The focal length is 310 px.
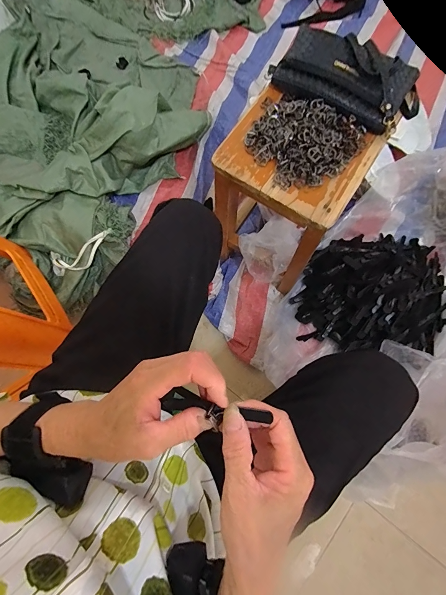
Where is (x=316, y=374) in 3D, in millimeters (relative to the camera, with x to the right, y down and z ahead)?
(120, 100, 395)

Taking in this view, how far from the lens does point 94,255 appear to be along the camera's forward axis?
2.498ft

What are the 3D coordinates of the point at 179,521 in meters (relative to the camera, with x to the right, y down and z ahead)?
(-0.045, 0.232, 0.316)

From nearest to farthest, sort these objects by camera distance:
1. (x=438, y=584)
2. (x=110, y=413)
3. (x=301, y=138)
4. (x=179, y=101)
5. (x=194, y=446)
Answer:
1. (x=110, y=413)
2. (x=194, y=446)
3. (x=301, y=138)
4. (x=438, y=584)
5. (x=179, y=101)

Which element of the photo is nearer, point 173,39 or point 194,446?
point 194,446

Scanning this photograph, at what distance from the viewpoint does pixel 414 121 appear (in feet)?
2.981

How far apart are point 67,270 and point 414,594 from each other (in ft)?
3.646

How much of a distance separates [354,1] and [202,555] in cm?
163.2

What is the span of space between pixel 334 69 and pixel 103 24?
105.5 centimetres

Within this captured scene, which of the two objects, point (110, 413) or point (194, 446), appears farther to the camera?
point (194, 446)

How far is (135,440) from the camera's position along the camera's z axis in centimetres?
22.7

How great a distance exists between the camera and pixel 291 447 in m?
0.228

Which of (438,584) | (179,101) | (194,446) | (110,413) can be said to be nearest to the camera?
(110,413)

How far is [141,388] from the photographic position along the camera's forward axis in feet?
0.741

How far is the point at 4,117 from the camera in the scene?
912 mm

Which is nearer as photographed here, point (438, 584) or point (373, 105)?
point (373, 105)

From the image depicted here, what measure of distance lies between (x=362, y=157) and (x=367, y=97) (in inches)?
3.73

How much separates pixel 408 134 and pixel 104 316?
39.83 inches

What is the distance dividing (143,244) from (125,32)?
1118 millimetres

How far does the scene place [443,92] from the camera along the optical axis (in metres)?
1.015

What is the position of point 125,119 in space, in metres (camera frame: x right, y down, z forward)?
(-0.251, -0.457, 0.783)

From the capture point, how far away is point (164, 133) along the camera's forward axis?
2.789ft

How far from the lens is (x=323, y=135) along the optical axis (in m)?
0.487
